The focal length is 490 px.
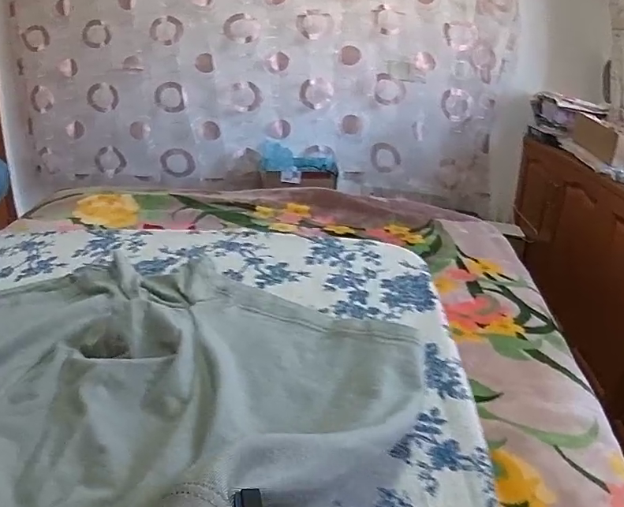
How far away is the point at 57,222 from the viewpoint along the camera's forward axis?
1233mm

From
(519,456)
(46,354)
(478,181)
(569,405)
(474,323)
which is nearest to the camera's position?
(46,354)

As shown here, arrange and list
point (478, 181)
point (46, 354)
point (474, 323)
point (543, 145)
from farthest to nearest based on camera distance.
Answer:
point (478, 181) > point (543, 145) > point (474, 323) > point (46, 354)

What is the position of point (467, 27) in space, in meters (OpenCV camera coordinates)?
(0.704, -1.016, 1.914)

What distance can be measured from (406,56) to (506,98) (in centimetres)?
47.9

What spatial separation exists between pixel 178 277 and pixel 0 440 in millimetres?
193

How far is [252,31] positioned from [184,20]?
294mm

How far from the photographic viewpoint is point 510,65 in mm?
1970

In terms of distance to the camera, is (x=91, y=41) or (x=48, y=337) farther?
(x=91, y=41)

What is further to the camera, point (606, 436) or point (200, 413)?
point (606, 436)

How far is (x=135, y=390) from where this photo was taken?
25.0cm

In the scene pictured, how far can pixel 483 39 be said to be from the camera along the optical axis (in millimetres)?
1926

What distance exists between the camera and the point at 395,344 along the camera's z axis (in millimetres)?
324

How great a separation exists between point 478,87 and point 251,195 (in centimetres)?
120.3

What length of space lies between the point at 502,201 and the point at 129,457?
7.364ft

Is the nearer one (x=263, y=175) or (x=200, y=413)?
(x=200, y=413)

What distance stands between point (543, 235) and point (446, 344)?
1.795m

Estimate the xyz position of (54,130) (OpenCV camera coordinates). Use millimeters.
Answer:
(-1179, -660, 2083)

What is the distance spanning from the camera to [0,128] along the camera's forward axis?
1.908 metres

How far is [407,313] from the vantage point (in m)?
0.372

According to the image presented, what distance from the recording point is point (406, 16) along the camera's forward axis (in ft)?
6.298

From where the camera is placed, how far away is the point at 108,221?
49.67 inches

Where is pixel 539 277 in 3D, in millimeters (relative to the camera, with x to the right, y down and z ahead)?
(958, 47, 1901)
